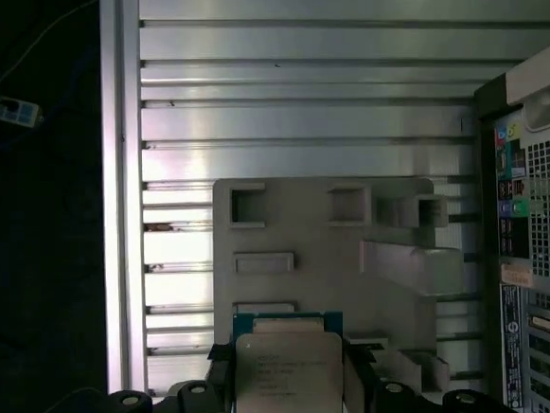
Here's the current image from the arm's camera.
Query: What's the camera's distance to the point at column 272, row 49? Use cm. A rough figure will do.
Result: 37 centimeters
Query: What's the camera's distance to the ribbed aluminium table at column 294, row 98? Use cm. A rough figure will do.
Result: 37 centimeters
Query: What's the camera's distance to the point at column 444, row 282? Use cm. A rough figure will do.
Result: 23 centimeters
